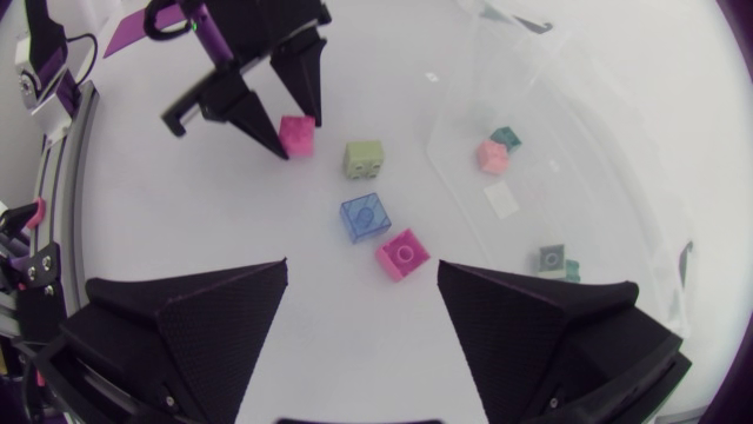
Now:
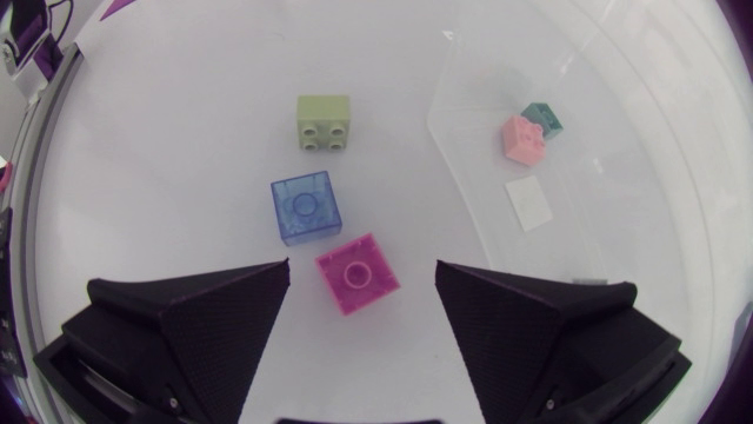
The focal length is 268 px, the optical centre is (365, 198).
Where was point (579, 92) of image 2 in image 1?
[537, 108]
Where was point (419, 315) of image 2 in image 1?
hidden
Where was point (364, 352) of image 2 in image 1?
[412, 306]
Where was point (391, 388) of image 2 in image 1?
[432, 329]
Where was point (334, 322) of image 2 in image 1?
[391, 289]
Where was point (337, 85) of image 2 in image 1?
[360, 129]
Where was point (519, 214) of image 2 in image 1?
[495, 209]
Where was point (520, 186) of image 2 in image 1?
[493, 190]
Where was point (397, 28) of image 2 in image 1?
[392, 76]
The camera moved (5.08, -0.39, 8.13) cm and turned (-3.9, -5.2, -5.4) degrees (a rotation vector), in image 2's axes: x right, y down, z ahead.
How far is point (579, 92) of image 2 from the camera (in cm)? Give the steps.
Match in image 1: (537, 108)
Lens distortion: too large to triangulate
Estimated depth: about 28.2 cm
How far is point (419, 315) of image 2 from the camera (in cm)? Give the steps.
Match in image 1: hidden, so can't triangulate
Estimated depth: about 14.2 cm
